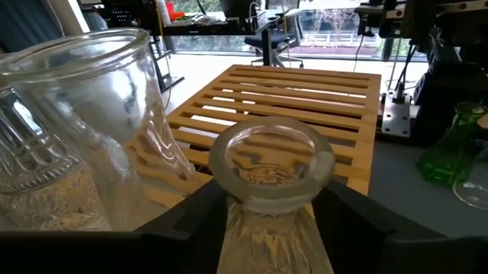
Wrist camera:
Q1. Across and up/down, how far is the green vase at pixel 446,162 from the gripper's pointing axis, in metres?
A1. The gripper should go 0.311 metres right and 0.113 metres down.

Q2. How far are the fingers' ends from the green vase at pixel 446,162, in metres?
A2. That's about 0.421 metres.

